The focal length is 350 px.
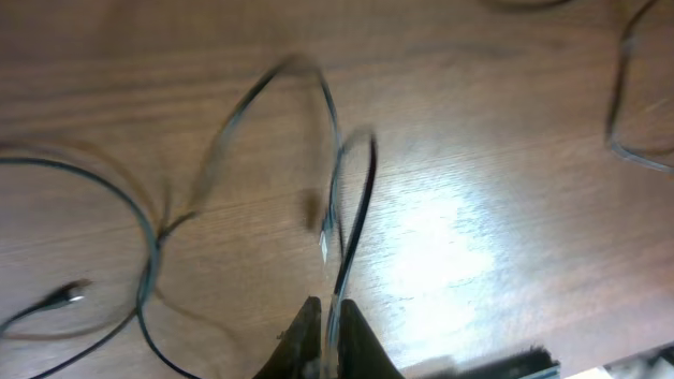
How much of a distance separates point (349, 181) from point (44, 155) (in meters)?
0.196

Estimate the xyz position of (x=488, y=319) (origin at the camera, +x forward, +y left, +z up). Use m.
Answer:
(0.346, -0.151, -0.129)

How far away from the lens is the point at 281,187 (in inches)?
9.87

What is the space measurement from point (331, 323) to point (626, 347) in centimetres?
37.9

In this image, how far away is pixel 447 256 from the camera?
0.307m

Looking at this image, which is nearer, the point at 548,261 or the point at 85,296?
the point at 85,296

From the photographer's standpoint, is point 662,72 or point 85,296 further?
point 662,72

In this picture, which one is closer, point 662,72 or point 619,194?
point 662,72

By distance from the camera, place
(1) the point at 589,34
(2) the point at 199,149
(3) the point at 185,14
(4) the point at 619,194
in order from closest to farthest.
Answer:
(3) the point at 185,14 → (2) the point at 199,149 → (1) the point at 589,34 → (4) the point at 619,194

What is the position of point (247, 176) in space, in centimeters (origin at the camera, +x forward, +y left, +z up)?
(24.2, 6.2, 0.9)

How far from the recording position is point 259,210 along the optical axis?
0.253m

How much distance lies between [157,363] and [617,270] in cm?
45.3

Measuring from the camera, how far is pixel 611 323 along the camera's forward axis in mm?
396

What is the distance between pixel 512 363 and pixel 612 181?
0.214 meters

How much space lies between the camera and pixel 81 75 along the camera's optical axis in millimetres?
199

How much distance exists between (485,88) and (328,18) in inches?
5.05

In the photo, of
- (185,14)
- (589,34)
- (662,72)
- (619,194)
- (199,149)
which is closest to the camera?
(185,14)

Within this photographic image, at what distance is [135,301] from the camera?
0.254 meters

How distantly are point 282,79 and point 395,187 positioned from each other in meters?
0.116

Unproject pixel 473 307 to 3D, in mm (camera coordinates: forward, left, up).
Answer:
(336, -132, -114)

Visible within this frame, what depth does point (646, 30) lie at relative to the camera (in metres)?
0.276

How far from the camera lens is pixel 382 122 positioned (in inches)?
9.92

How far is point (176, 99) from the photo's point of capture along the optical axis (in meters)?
0.215
